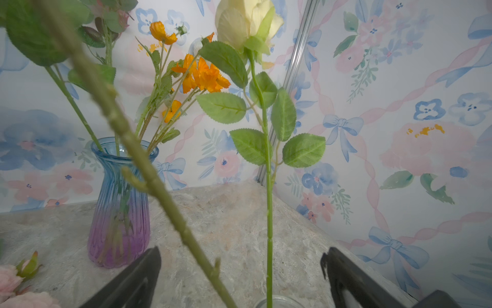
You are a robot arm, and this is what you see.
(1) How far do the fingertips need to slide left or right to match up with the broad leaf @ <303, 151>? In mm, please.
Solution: Right: 63mm
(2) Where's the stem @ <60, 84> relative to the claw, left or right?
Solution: Left
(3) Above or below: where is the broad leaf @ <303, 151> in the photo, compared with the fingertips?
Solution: Above
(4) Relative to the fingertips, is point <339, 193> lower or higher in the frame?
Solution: Higher
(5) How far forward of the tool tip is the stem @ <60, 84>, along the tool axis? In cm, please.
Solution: About 15.0cm
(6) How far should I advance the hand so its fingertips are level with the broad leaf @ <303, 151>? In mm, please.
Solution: About 93mm
